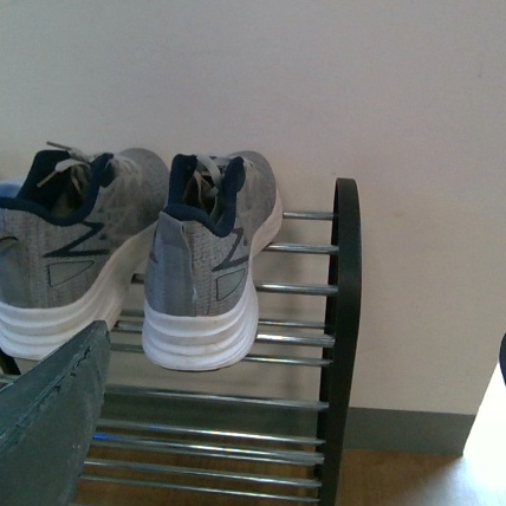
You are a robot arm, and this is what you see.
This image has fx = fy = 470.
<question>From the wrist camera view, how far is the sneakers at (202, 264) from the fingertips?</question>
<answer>Around 0.212m to the sneakers at (202, 264).</answer>
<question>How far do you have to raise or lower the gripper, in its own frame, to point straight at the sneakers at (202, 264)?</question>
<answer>Shift 0.102m down.</answer>
